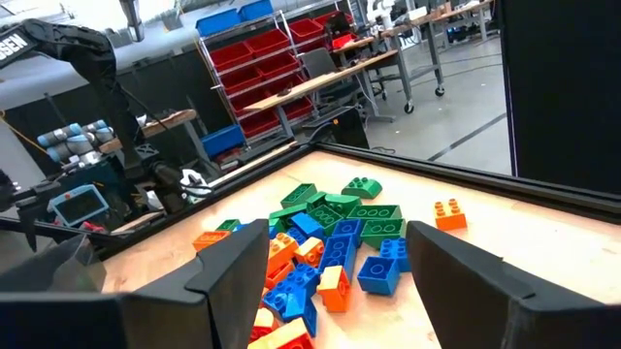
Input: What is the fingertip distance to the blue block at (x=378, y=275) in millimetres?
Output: 221
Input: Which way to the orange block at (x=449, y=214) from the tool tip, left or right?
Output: right
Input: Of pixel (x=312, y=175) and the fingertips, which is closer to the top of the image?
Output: pixel (x=312, y=175)
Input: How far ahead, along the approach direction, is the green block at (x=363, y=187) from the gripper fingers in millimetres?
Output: 365
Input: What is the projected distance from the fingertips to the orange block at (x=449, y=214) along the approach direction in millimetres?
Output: 226
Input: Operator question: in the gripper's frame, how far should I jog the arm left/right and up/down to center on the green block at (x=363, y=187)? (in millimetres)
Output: right by 70 and down by 134
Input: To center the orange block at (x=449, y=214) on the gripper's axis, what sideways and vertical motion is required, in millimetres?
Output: right by 146 and down by 110
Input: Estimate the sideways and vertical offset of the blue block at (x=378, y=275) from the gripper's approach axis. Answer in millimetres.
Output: right by 55 and down by 143
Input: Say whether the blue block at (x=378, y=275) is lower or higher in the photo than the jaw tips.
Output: lower
